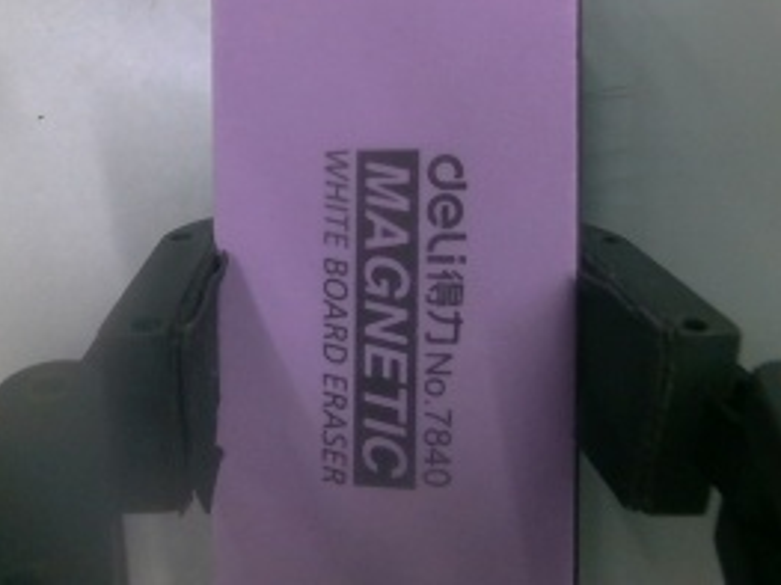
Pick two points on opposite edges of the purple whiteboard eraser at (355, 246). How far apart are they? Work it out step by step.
Real span: about 4.1 cm
Opposite edges: (224, 246), (574, 246)
Apparent span = 574 - 224 = 350 px
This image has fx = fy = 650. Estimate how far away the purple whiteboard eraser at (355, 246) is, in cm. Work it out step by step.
Distance = focal length * real span / apparent span = 650 * 4.1 / 350 = 7.6 cm
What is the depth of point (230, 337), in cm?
7.9
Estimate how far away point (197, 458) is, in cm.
7.1
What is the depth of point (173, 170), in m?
0.154
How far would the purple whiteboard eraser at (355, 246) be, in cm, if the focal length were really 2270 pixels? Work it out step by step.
Distance = focal length * real span / apparent span = 2270 * 4.1 / 350 = 26.6 cm
